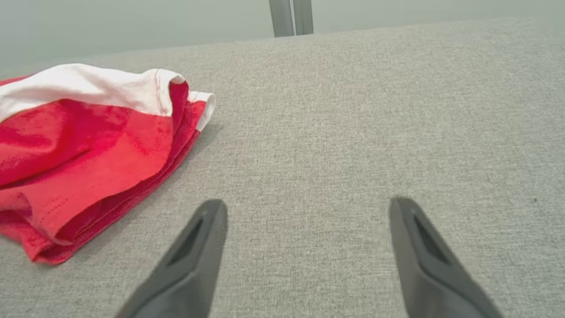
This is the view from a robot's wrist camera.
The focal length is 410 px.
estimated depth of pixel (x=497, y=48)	0.388 metres
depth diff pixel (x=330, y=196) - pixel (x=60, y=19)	-0.529 metres
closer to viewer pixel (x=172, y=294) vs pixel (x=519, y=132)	pixel (x=172, y=294)
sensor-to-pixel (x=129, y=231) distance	0.259 metres
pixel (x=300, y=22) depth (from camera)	0.778 metres
